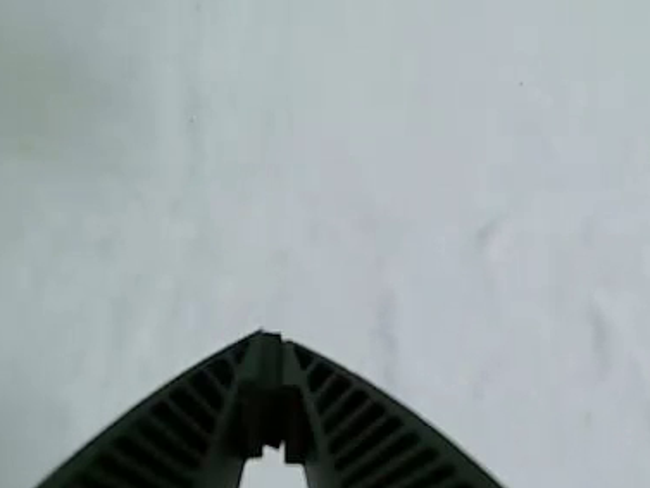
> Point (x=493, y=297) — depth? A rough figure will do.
Looks like 8 inches.
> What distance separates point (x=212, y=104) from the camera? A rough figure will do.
Close to 8 inches.
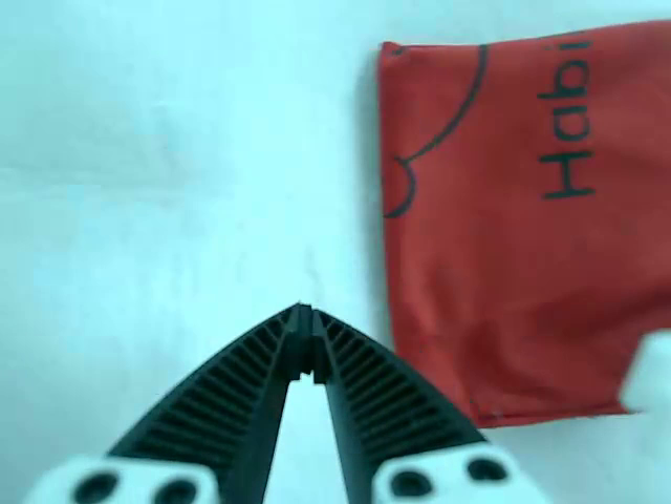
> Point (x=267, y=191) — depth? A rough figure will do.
Looks like 8 inches.
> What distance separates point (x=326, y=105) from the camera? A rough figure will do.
Close to 8 inches.
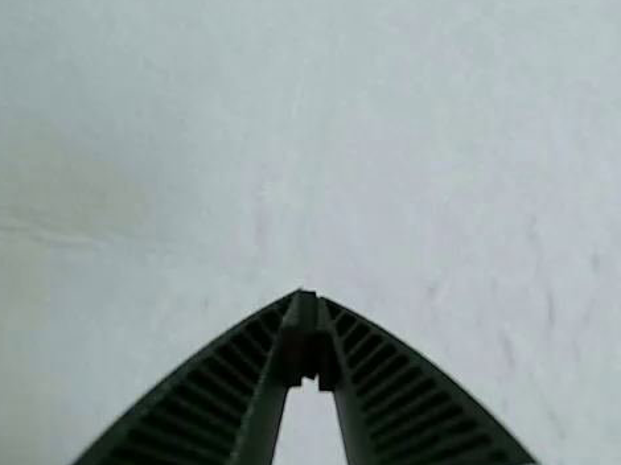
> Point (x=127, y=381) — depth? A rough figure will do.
Looks like 11 inches.
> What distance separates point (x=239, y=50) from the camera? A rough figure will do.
Close to 12 inches.
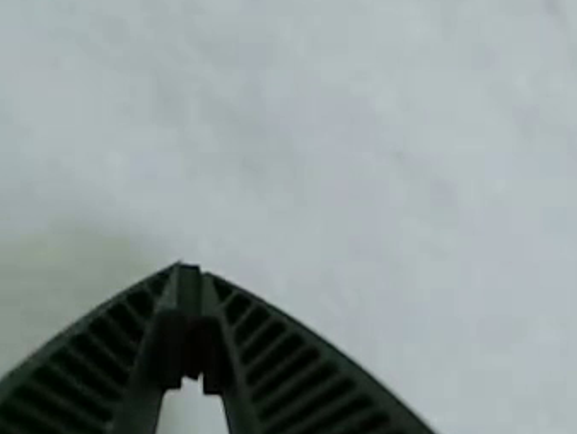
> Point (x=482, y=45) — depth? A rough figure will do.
Looks like 6 inches.
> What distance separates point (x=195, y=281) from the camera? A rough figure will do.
Close to 5 inches.
